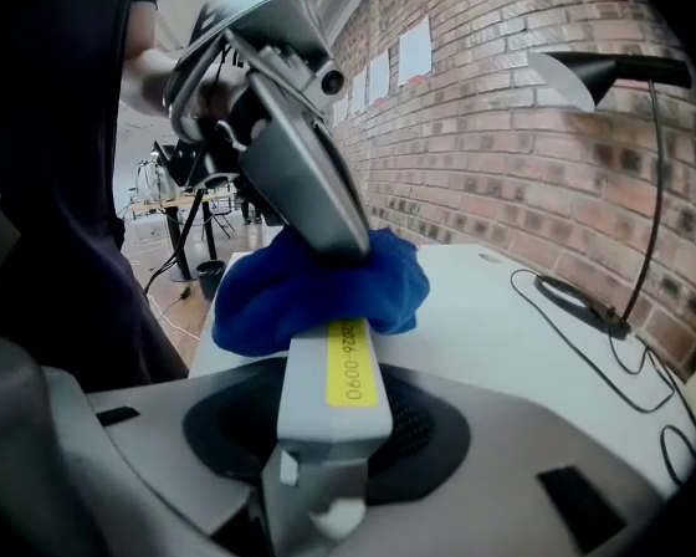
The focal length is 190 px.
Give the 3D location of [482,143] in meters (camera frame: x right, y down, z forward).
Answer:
(0.387, -0.362, 0.394)

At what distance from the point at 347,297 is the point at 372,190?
1.003 meters

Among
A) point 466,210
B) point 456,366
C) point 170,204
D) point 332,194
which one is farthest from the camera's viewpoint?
point 170,204

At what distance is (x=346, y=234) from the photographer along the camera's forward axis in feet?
0.262

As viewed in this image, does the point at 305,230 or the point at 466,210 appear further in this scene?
the point at 466,210

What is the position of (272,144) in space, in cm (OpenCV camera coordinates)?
(-3.0, -5.4, 6.2)

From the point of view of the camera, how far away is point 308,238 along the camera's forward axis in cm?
8.4

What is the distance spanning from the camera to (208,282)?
1.147 m

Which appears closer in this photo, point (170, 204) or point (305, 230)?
point (305, 230)

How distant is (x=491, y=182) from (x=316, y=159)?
1.857 feet

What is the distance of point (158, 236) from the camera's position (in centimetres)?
211.7

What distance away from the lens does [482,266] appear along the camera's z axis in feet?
1.077

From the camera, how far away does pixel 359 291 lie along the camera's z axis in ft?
0.271

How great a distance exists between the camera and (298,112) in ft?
0.236

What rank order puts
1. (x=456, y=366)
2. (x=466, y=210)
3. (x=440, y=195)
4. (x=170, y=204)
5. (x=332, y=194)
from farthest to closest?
(x=170, y=204) → (x=440, y=195) → (x=466, y=210) → (x=456, y=366) → (x=332, y=194)

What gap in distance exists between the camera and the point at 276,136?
60 millimetres

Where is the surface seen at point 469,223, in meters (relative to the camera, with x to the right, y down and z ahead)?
(0.361, -0.157, 0.499)

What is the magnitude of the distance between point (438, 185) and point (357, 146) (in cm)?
70.6

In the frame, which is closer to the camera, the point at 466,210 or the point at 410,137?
the point at 466,210

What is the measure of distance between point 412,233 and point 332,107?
1.402m

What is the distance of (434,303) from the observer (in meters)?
0.205

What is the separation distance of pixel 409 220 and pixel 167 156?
0.771 metres

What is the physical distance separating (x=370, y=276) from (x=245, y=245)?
2.606 m
